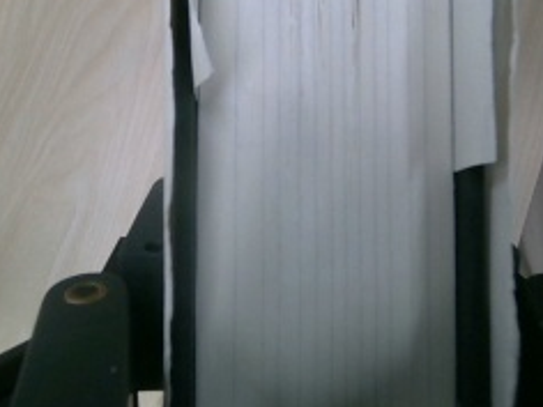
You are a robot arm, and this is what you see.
Could you estimate how far the surface at (424, 256) is from the camera? Roughly is fine.
7 centimetres
How far is the surface at (212, 86) away from the surface at (424, 256)? Roughly is fine.
4 centimetres
Estimate the distance from the camera to the surface at (436, 93). Roughly is fine.
7 centimetres
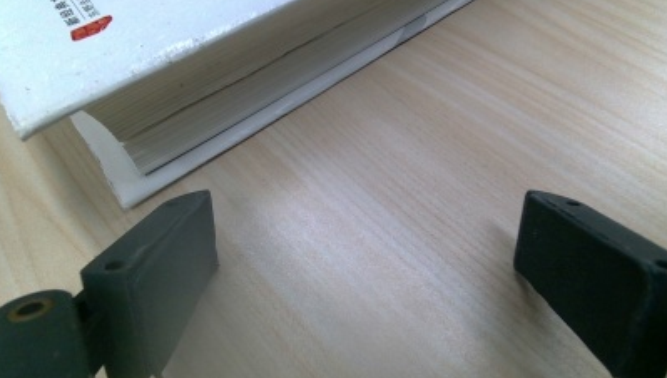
Could you estimate how far the surface at (651, 218) is from the camera? Roughly is fine.
11 centimetres
How far is the surface at (512, 184) away from the surface at (388, 171)? Roughly is fine.
4 centimetres
Estimate the distance from the camera to the surface at (562, 183). Roughly is fine.
11 centimetres
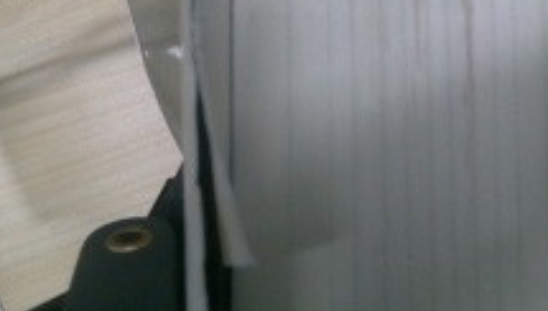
Could you estimate how far the surface at (115, 67) is from the camera? Roughly is fine.
28 centimetres
How far is the surface at (31, 195) away from the surface at (108, 14)? Roughly is fine.
10 centimetres
Estimate the distance from the camera to the surface at (11, 230). Roughly is fine.
28 centimetres
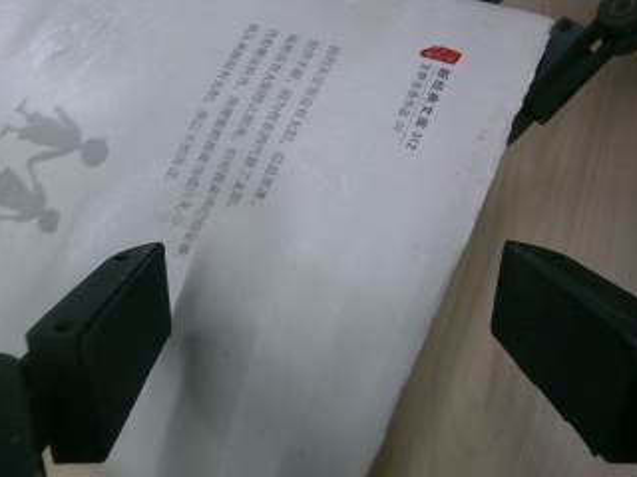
Could you estimate how far the surface at (196, 26) is from the camera? Roughly is fine.
14 centimetres
How far is the surface at (76, 354) away from the surface at (365, 299)? Roughly is fine.
7 centimetres
Estimate the distance from the camera to the surface at (82, 303). Roughly is fine.
7 centimetres
